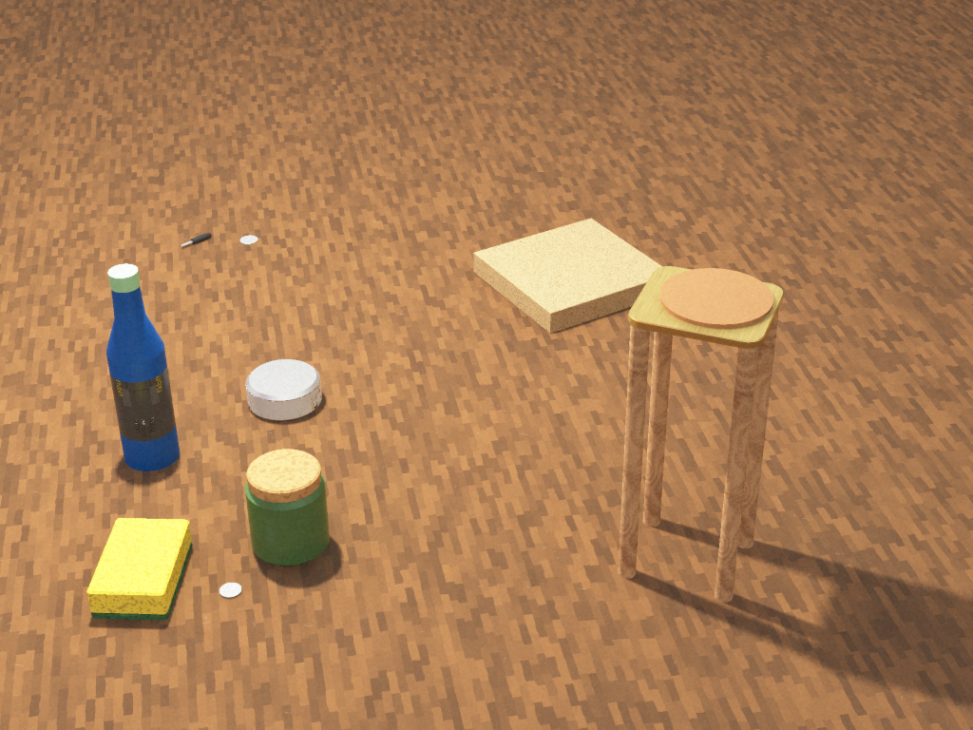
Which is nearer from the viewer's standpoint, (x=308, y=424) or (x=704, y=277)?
(x=704, y=277)

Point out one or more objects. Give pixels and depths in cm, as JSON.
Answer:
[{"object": "box", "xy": [566, 274], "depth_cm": 192.3}, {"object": "coin", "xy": [230, 590], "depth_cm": 145.5}]

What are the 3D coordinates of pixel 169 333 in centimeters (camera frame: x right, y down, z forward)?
(-39.5, -4.0, 186.6)

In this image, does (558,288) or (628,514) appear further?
(558,288)

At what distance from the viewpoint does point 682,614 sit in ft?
4.673

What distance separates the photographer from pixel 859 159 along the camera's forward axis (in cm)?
227.9

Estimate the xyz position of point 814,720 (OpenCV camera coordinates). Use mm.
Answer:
(287, 310, 1309)

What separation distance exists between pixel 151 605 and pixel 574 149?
3.789 ft

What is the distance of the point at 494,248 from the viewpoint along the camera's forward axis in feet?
6.506

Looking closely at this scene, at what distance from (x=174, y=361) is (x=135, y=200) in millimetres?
460

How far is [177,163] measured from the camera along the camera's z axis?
2.285 metres

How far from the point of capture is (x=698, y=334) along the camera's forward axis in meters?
1.292

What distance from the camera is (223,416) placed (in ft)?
5.611

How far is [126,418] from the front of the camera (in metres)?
1.590

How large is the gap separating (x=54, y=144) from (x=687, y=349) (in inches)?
43.66

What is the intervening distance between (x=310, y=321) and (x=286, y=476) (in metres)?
0.462

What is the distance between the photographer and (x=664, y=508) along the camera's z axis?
61.49 inches

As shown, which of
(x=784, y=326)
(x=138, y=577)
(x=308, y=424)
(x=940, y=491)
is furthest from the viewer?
(x=784, y=326)
